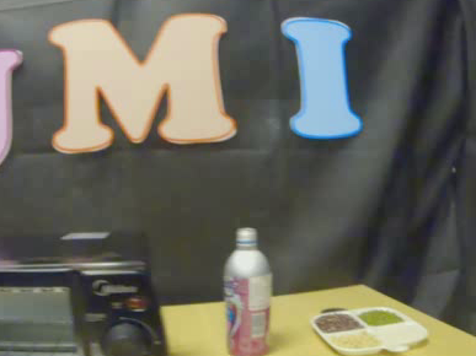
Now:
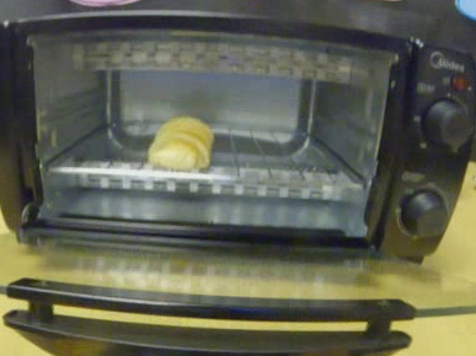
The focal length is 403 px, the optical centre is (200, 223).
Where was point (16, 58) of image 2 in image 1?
out of view
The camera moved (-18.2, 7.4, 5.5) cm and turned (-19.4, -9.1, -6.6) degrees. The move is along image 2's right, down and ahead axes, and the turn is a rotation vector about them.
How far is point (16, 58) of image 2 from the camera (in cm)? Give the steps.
In image 1: out of view, so can't triangulate
Depth by eye ≈ 23.1 cm
